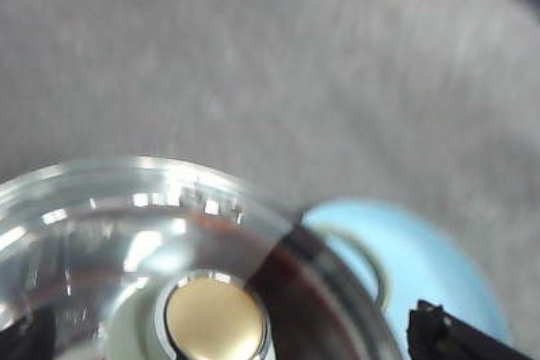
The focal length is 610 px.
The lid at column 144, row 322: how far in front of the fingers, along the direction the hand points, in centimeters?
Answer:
8.7 cm
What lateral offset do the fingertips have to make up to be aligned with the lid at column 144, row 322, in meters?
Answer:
left 0.034 m
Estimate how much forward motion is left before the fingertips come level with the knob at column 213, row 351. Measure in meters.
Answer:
0.073 m
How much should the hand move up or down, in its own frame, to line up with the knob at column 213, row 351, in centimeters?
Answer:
down 5.7 cm
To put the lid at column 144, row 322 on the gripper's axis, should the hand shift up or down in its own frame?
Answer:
down
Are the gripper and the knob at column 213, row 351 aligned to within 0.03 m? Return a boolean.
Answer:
false
